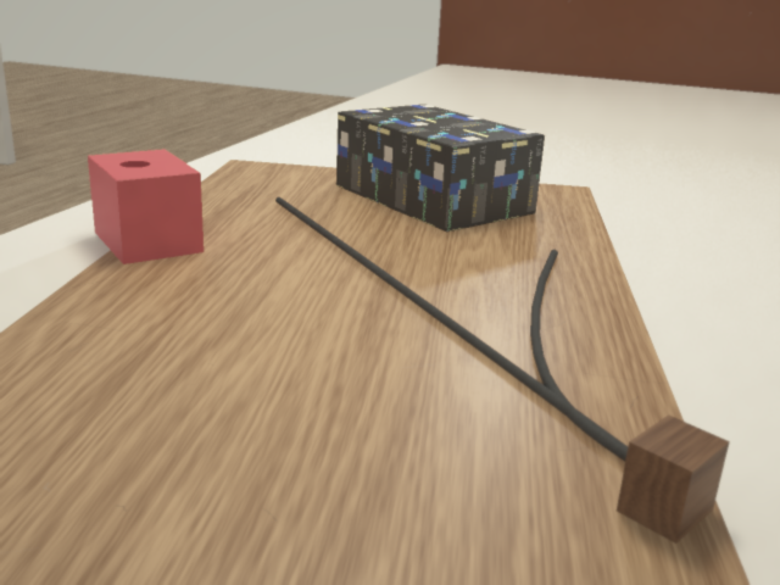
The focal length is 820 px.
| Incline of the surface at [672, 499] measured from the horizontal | 90° |
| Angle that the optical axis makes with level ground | 23° |
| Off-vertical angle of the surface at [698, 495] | 0° |
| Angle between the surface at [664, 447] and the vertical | 90° |
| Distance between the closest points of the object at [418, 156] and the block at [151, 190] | 152 mm |
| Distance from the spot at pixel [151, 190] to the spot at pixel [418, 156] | 188 mm |
